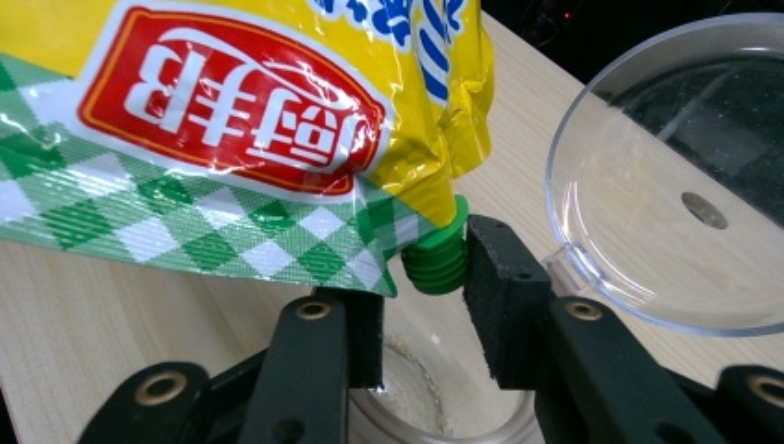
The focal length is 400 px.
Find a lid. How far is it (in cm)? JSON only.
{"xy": [664, 163], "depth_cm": 12.2}
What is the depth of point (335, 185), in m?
0.068
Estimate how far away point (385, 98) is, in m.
0.080
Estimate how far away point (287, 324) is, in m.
0.067
